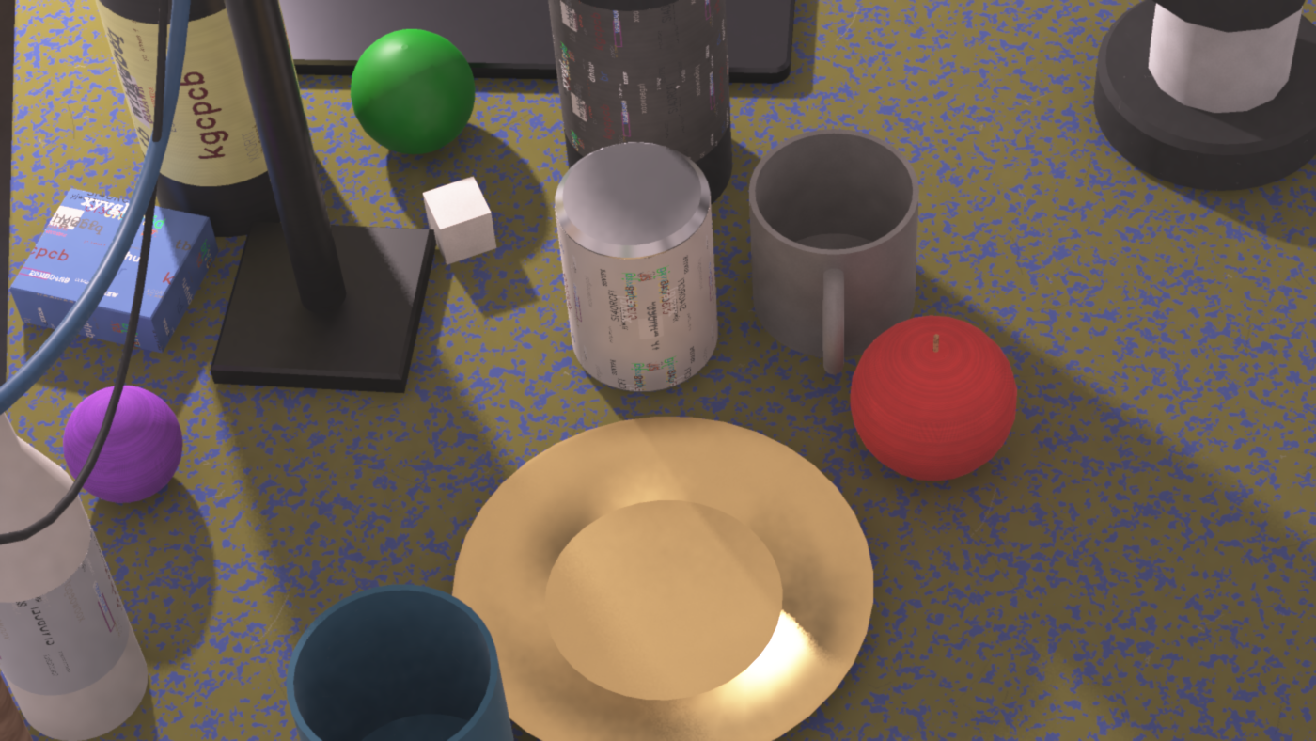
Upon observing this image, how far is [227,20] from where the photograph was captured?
122.7 centimetres

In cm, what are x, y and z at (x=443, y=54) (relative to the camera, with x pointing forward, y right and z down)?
(132.9, -11.3, -16.7)

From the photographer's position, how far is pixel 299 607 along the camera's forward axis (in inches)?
46.79

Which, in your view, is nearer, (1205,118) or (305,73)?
(1205,118)

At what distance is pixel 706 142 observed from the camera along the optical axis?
1.295 metres

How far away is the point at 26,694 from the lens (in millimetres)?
1124

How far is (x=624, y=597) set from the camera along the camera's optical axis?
1.177m

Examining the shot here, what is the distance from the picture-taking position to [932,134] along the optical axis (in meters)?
1.357

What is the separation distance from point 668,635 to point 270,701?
18.6cm

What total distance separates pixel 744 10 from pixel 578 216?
0.887 ft

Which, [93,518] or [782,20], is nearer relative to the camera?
[93,518]

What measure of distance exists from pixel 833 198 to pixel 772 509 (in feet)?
0.600

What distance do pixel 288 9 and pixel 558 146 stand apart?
0.187 m

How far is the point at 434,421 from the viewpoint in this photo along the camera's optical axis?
1253 millimetres

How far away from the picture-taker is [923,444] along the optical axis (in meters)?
1.167

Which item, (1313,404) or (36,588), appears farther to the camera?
(1313,404)

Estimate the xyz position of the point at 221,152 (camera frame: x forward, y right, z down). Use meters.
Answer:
(1.288, -0.223, -0.111)
